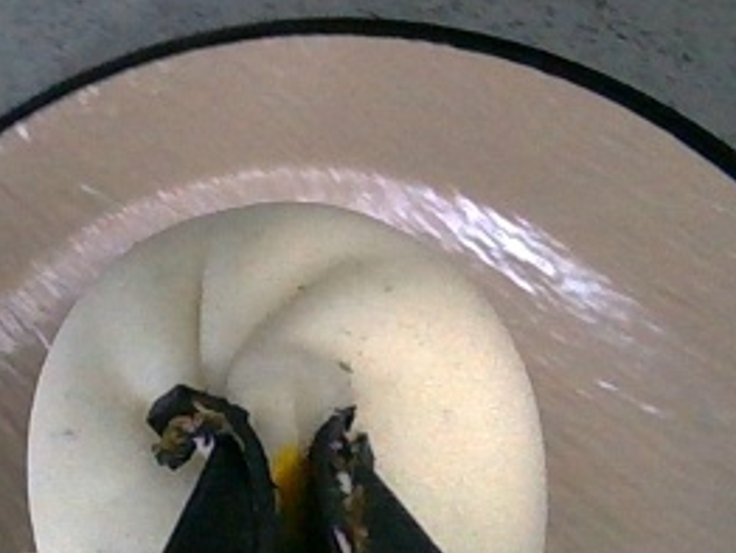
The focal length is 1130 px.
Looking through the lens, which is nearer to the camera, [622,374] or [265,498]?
[265,498]

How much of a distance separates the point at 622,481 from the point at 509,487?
100 mm

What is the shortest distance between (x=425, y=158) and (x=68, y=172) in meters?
0.07

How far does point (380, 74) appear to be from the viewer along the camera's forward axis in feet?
0.70

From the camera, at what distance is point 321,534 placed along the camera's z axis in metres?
0.09

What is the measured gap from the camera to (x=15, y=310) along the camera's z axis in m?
0.21

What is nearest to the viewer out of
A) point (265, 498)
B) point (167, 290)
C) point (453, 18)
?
point (265, 498)

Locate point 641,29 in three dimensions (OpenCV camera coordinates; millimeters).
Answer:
(60, -56, 263)

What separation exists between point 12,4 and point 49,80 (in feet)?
0.09

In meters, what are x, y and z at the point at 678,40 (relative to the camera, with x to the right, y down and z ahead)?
(0.068, -0.053, 0.262)

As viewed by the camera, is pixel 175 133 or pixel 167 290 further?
pixel 175 133

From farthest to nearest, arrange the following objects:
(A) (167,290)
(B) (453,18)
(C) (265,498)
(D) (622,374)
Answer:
(B) (453,18) → (D) (622,374) → (A) (167,290) → (C) (265,498)

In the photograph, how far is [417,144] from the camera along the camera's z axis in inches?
8.39

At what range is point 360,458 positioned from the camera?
0.09 meters

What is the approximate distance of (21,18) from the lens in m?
0.28

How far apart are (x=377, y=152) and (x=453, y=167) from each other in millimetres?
14

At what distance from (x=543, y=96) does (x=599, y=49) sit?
6.2 cm

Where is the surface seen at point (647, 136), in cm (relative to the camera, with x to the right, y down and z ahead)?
(4.7, -2.4, 20.3)

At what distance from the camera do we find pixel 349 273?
112 mm

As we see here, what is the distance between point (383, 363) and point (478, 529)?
1.7cm

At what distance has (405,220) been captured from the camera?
215 millimetres

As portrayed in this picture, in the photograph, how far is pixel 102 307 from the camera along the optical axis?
0.11 meters

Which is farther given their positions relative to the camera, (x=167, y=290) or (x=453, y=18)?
(x=453, y=18)
